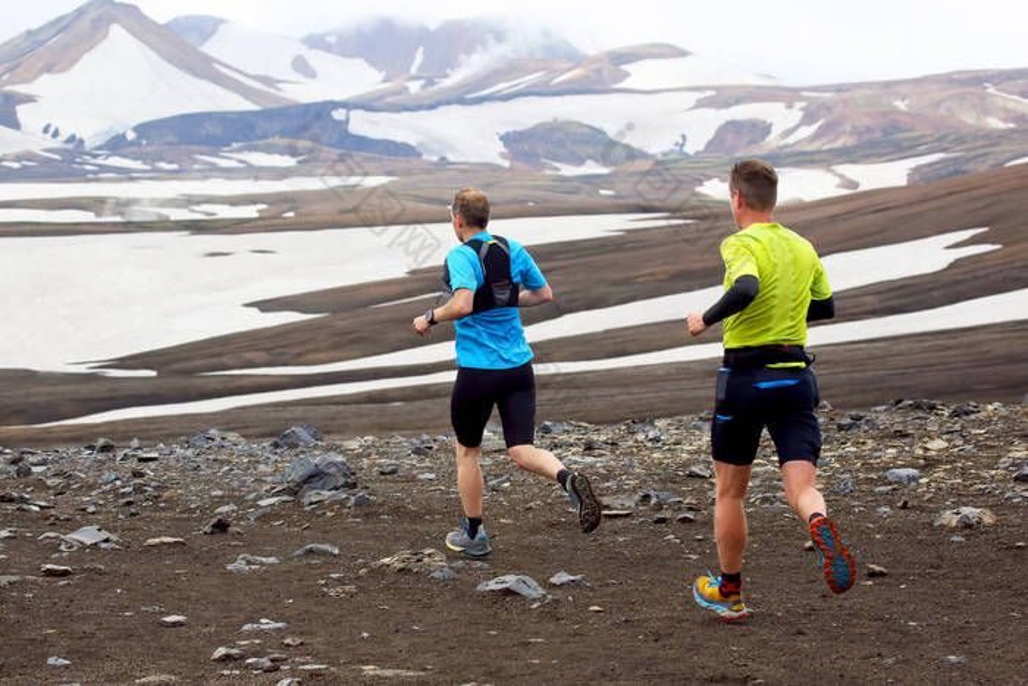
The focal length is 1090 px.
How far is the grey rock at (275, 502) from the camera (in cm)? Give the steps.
Edge pixels: (257, 503), (292, 497)
True size: about 36.7 cm
Size in the image = sqrt((292 - 257)^2 + (503 - 497)^2) = 36 px
Depth = focal length * true size / size in the image = 1090 * 36.7 / 36 = 1111.2 cm
